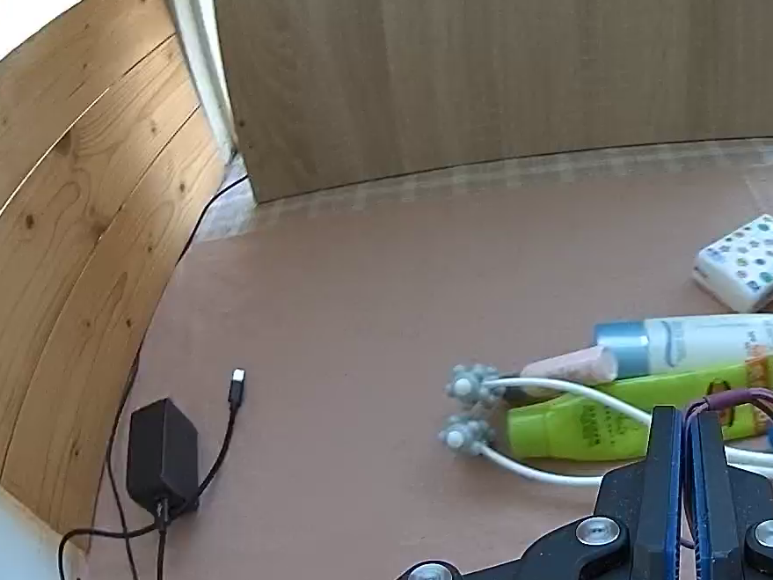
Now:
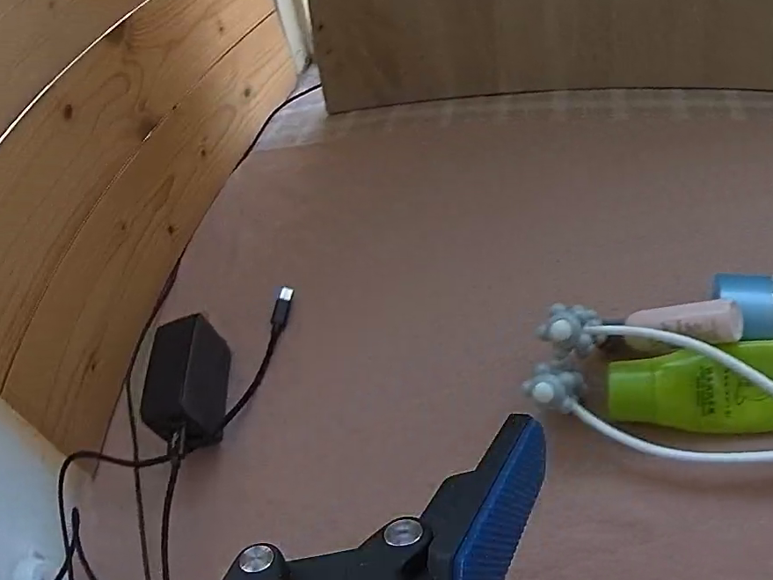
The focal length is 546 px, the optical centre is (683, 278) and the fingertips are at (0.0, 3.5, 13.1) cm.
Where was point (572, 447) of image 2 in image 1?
[483, 483]
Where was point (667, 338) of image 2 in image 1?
[553, 385]
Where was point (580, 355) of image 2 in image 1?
[486, 405]
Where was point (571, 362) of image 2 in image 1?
[478, 412]
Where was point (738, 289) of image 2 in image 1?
[613, 335]
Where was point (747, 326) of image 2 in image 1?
[621, 367]
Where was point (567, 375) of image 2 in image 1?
[474, 423]
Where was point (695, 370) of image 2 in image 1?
[579, 409]
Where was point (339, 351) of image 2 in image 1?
[288, 422]
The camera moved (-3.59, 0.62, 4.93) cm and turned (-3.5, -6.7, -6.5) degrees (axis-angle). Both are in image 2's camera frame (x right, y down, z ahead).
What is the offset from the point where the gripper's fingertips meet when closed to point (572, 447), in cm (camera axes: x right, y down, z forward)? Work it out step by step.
Same point in image 1: (483, 483)
Lens distortion: too large to triangulate
Depth: about 25.6 cm
Right of the camera: about -5.5 cm
Down from the camera: about 8.3 cm
Offset = (right, down, depth) - fingertips = (-5.5, 8.3, 25.6) - (0.0, 3.5, 13.1) = (-5.5, 4.8, 12.5) cm
Between the fingers? no
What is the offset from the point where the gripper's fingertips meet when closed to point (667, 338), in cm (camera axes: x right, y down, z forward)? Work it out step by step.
Same point in image 1: (553, 385)
Lens distortion: too large to triangulate
Depth: about 25.0 cm
Right of the camera = (x - centre x) * depth / focal length = (667 - 683) * 25.0 / 546 = -0.7 cm
Down from the camera = (y - centre y) * depth / focal length = (338 - 278) * 25.0 / 546 = 2.7 cm
Offset = (right, down, depth) - fingertips = (-0.7, 2.7, 25.0) - (0.0, 3.5, 13.1) = (-0.7, -0.8, 11.9) cm
Between the fingers? no
